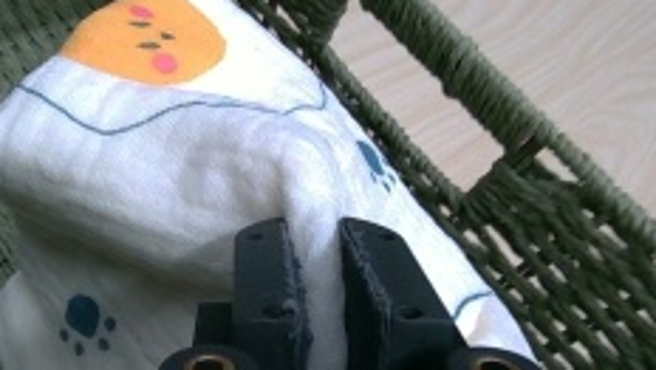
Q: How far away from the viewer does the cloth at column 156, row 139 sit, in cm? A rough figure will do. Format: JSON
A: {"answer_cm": 12}
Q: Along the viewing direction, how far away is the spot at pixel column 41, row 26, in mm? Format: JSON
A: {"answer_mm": 299}
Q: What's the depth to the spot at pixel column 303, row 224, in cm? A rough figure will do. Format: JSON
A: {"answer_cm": 11}
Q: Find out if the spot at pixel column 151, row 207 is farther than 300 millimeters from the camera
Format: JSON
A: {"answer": false}
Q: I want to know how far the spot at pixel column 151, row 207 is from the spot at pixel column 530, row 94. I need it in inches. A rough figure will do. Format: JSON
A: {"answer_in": 13}
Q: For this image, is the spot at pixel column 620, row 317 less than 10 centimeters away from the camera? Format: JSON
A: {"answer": false}
